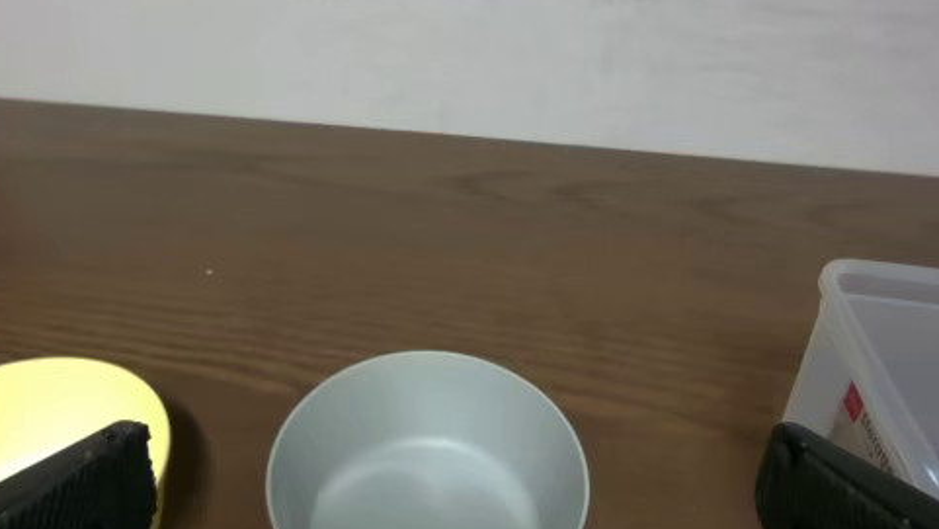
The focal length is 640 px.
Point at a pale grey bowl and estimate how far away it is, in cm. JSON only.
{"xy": [428, 483], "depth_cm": 28.2}
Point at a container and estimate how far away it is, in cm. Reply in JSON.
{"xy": [932, 385], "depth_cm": 29.4}
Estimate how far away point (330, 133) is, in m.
0.611
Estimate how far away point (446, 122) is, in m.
0.604
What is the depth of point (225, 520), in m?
0.264
